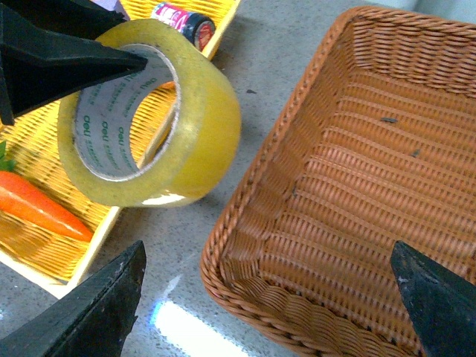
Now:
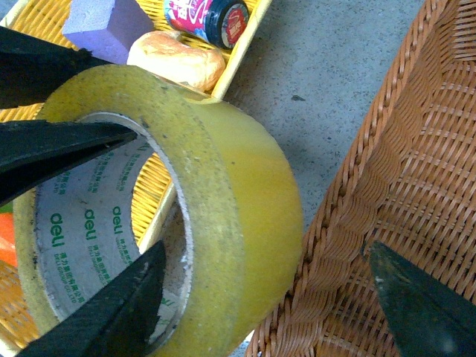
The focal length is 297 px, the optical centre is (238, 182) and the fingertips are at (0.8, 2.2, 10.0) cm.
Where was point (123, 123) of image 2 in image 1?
[142, 50]
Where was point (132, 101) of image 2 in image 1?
[150, 35]
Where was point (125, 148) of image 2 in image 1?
[133, 83]
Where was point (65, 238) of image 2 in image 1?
[91, 133]
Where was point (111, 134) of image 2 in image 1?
[133, 59]
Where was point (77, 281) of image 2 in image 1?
[98, 158]
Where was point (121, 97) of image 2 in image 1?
[143, 34]
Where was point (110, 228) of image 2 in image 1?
[116, 139]
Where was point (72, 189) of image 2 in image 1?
[98, 103]
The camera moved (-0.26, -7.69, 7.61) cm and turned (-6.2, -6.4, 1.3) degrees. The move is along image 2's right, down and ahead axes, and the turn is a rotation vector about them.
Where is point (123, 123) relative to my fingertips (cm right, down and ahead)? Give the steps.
Same point in image 1: (142, 50)
Lens distortion: small
Without the rotation = (142, 50) rotated by (6.2, 6.4, -1.3) degrees = (170, 16)
Shift in y = 16 - 123 = -107 px
Pixels from centre = 16 - 182 = -166 px
Depth = (focal length * move down - pixels from centre * move ahead) / shift = (297 * (-7.69) - (-166) * 7.61) / (-107) = (-2283.93 - (-1263.26)) / (-107) = -1020.67 / (-107) = 9.5 cm
Right of the camera = (x - centre x) * depth / focal length = (123 - 238) * 9.5 / 297 = -3.7 cm
Down from the camera = (y - centre y) * depth / focal length = (123 - 182) * 9.5 / 297 = -1.9 cm
Offset = (right, down, depth) - fingertips = (-3.7, -1.9, 9.5) - (0.8, 2.2, 10.0) = (-4.5, -4.1, -0.5) cm
Between the fingers? no
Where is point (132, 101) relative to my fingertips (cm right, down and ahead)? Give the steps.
Same point in image 1: (150, 35)
Lens distortion: small
Without the rotation = (150, 35) rotated by (6.2, 6.4, -1.3) degrees = (177, -1)
Shift in y = -1 - 101 = -102 px
Pixels from centre = -1 - 182 = -183 px
Depth = (focal length * move down - pixels from centre * move ahead) / shift = (297 * (-7.69) - (-183) * 7.61) / (-102) = (-2283.93 - (-1392.63)) / (-102) = -891.3 / (-102) = 8.7 cm
Right of the camera = (x - centre x) * depth / focal length = (132 - 238) * 8.7 / 297 = -3.1 cm
Down from the camera = (y - centre y) * depth / focal length = (101 - 182) * 8.7 / 297 = -2.4 cm
Offset = (right, down, depth) - fingertips = (-3.1, -2.4, 8.7) - (0.8, 2.2, 10.0) = (-3.9, -4.6, -1.3) cm
Between the fingers? no
